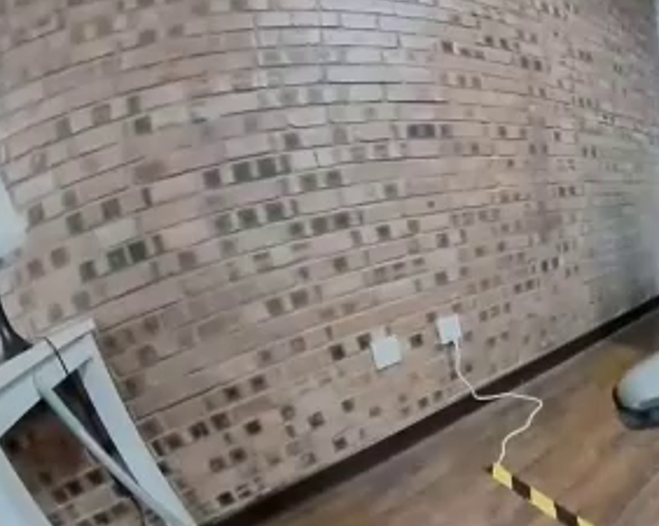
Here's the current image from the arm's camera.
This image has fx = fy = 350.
Is point (192, 120) farther from the camera than point (461, 185)? (Y/N) -> N
Point (279, 157) — depth (metres)? Roughly is fine. -> 0.99 metres
What is the distance between the camera and point (510, 279) (metres)? Roughly is fine. -> 1.22 metres
How far away from the viewer does point (375, 443) sit (metres)? Roughly is fine. -> 1.05 metres
